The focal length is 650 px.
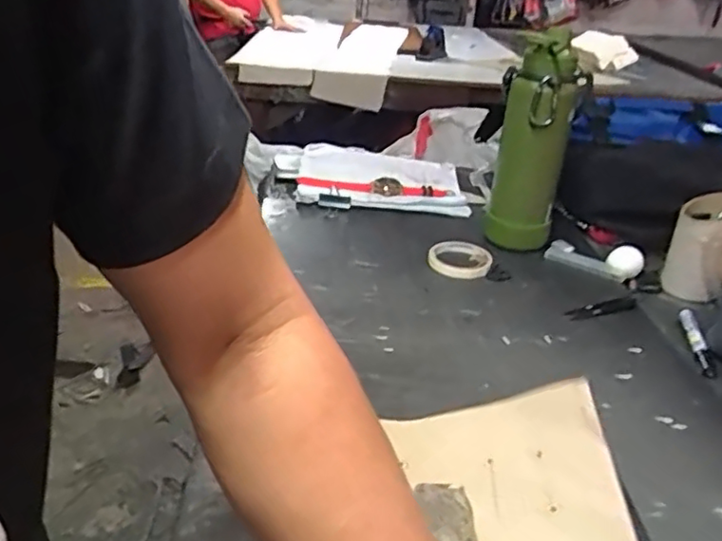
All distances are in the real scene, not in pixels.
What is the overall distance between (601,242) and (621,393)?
0.429m

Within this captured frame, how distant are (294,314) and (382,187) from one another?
0.833 m

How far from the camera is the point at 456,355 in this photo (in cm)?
69.8

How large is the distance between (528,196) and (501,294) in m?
0.189

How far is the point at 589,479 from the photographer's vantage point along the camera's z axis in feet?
1.629

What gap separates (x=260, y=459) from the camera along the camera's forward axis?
11.58 inches

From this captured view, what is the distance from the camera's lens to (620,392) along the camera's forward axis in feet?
2.179

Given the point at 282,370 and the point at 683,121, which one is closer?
the point at 282,370

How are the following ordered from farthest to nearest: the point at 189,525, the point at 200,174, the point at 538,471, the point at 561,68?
the point at 561,68, the point at 538,471, the point at 189,525, the point at 200,174

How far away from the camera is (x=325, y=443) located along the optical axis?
287mm

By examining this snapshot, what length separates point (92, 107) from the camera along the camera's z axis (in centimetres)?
22.2

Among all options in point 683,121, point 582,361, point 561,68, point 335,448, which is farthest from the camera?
point 683,121

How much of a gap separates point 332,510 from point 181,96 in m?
0.184

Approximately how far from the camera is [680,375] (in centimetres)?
70.8

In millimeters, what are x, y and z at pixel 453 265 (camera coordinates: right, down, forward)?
(126, -7, 885)

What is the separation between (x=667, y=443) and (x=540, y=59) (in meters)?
0.525

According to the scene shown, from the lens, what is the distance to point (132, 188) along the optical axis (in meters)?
0.245

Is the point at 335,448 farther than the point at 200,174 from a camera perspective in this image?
Yes

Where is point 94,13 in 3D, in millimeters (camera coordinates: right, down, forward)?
(-88, -85, 214)

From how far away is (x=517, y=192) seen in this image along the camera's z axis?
95.5 cm

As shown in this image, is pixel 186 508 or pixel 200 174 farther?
pixel 186 508

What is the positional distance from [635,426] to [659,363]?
0.120 metres

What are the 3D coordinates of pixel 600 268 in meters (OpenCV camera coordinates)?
(0.340, -0.003, 0.921)
